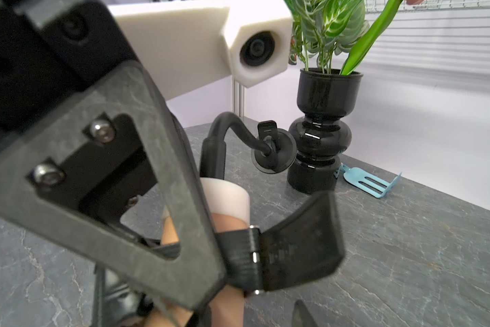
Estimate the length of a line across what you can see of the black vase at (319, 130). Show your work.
Real size ≈ 10.1 cm
Edges: (290, 125), (351, 136)
Size in the image = √((351 − 290)² + (136 − 125)²) = 62 px
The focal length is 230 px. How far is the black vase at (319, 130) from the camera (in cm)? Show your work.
Distance from the camera = focal length × real size / size in the image = 230 × 10.1 / 62 = 37.5 cm
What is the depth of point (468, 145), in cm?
40.2
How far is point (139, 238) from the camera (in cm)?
8.0
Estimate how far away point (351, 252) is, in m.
0.299
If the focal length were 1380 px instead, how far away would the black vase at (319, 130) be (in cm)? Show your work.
Distance from the camera = focal length × real size / size in the image = 1380 × 10.1 / 62 = 224.8 cm
